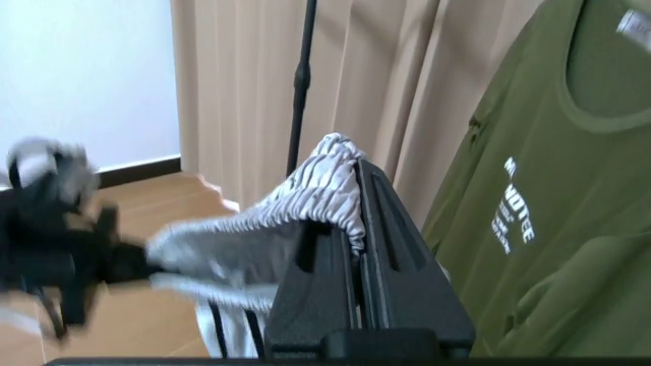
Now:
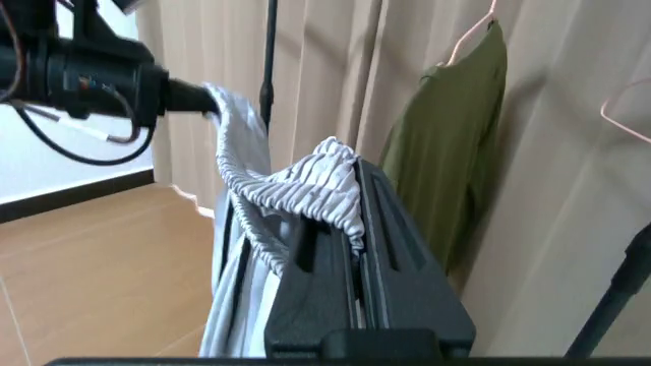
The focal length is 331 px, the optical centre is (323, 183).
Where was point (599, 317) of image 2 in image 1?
out of view
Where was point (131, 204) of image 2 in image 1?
[157, 192]
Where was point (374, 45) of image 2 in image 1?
[433, 26]
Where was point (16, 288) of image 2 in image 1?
hidden
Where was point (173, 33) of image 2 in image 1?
[207, 13]
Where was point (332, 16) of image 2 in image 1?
out of view
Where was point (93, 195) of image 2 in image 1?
[120, 180]
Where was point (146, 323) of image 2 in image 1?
[162, 319]
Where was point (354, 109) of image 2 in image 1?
[402, 101]
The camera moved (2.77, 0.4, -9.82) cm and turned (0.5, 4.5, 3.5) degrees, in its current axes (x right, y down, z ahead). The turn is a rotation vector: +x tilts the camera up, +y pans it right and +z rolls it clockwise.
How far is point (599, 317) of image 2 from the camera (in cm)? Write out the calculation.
Same point in image 1: out of view, so can't triangulate
Depth by eye ≈ 43.3 cm
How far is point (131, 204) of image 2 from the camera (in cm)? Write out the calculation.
Same point in image 1: (157, 192)
Lens distortion: small
Without the rotation = (157, 192) rotated by (-0.5, -4.5, -3.5) degrees = (124, 207)
Shift in x = 124 − 131 = -7 px, too small to triangulate
Depth by eye ≈ 163.4 cm
